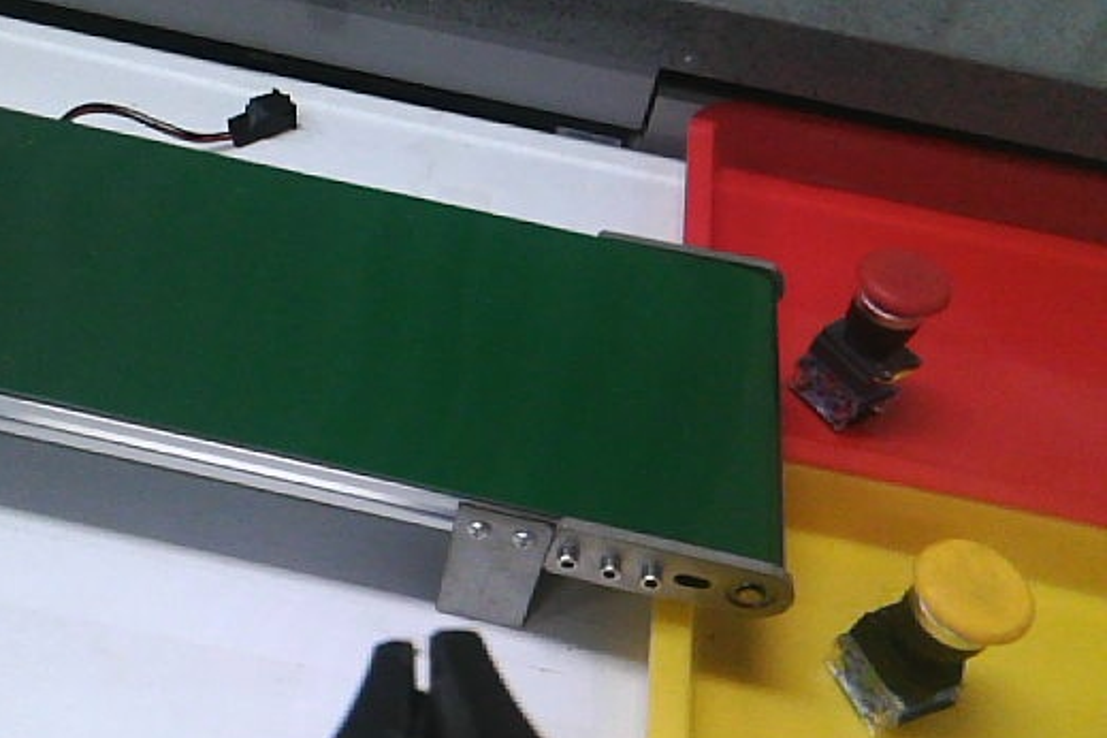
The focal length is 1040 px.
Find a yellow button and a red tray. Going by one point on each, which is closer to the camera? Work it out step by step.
Yellow button: at (975, 596), depth ≈ 33.8 cm
Red tray: at (1001, 423), depth ≈ 48.4 cm
Compare the depths: 33.8 < 48.4
Closer: yellow button
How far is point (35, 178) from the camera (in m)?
0.427
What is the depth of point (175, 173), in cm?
43.7
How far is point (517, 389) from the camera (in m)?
0.381
